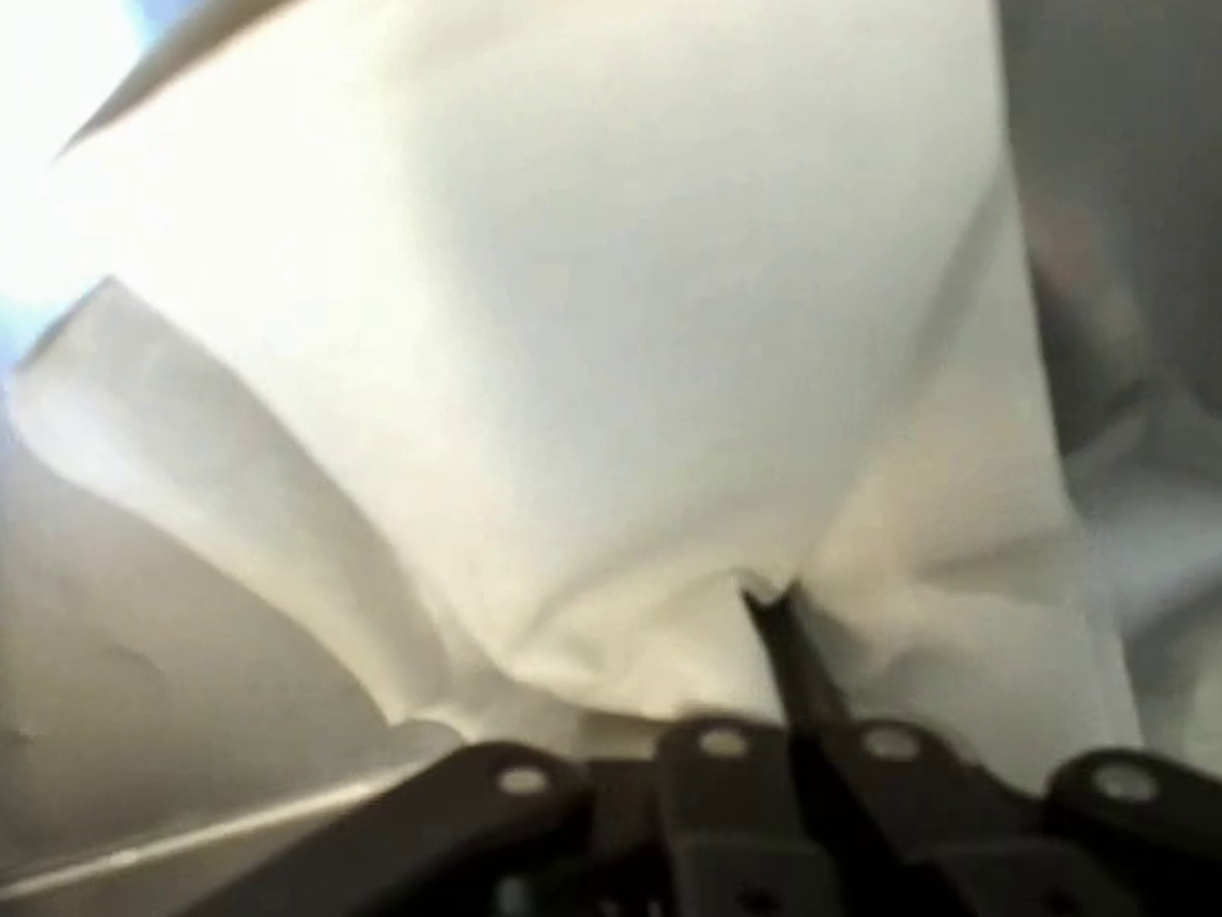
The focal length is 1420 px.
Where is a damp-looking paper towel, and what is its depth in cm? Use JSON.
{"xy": [552, 353], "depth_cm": 13.2}
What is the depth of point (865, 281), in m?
0.131
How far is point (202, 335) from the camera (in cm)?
13.2
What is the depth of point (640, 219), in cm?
12.4
